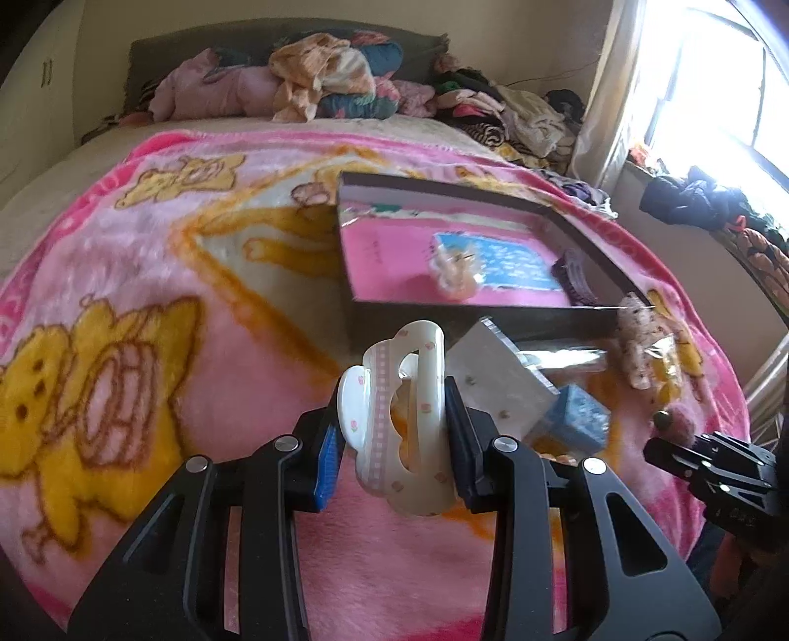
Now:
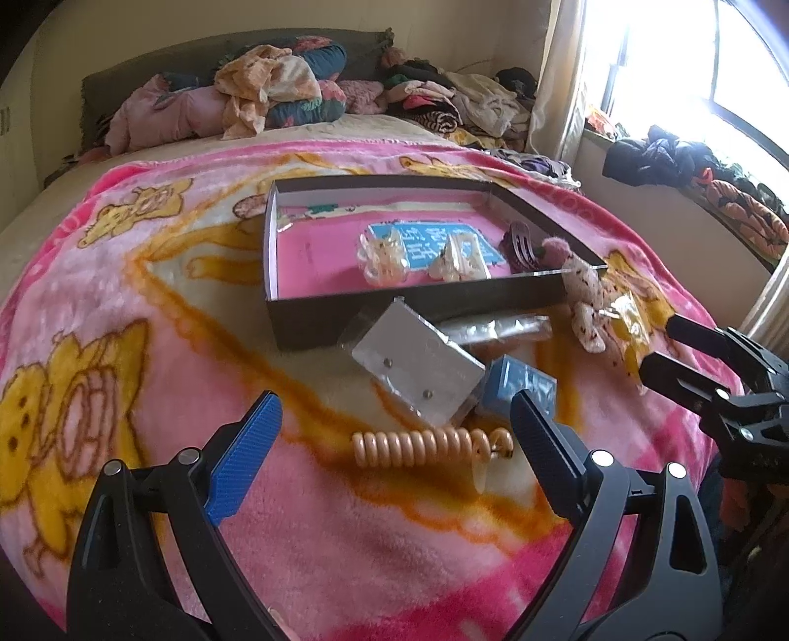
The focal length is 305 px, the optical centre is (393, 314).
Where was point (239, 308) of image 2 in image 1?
[306, 300]
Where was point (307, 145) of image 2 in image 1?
[363, 139]
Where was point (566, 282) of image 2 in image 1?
[620, 318]
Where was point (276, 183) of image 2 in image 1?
[343, 174]
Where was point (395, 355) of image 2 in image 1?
[478, 373]
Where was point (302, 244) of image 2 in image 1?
[369, 242]
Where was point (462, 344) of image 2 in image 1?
[536, 369]
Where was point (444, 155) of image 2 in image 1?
[497, 170]
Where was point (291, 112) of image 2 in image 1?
[343, 104]
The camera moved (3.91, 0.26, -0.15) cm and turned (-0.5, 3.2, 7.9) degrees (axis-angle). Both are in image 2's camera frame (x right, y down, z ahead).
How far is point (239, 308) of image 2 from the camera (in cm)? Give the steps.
Match in image 1: (306, 300)
Lens distortion: too large to triangulate
Depth by eye ≈ 19.8 cm
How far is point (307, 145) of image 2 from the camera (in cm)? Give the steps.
Match in image 1: (363, 139)
Lens distortion: too large to triangulate
Depth by eye ≈ 58.4 cm
